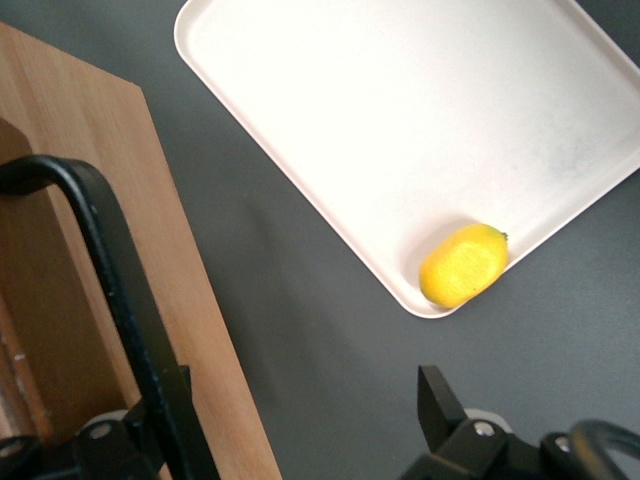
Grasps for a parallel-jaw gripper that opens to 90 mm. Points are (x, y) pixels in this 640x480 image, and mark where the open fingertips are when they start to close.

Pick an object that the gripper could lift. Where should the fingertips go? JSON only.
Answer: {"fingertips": [[434, 231], [486, 291]]}

